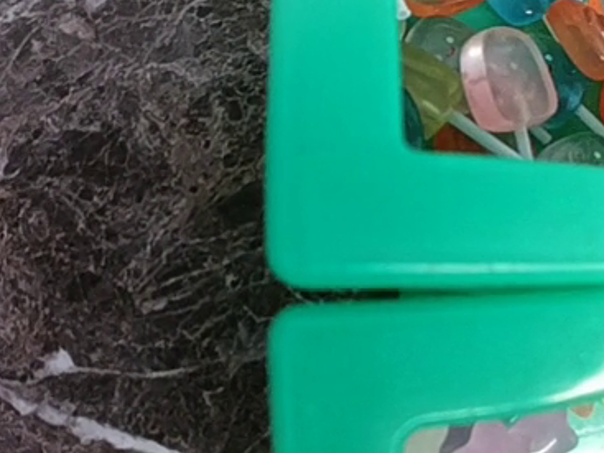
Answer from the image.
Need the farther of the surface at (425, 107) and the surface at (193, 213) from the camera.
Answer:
the surface at (193, 213)
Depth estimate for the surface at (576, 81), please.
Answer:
12.0 cm
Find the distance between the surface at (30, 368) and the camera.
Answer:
13.6 cm
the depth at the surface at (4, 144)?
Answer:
14.0 cm
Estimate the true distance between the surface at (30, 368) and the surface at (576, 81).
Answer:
15.5 cm
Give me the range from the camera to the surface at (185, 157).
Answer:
14.7 cm
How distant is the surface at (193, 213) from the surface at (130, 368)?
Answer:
4.4 cm
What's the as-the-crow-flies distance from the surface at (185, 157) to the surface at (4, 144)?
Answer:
5.2 cm
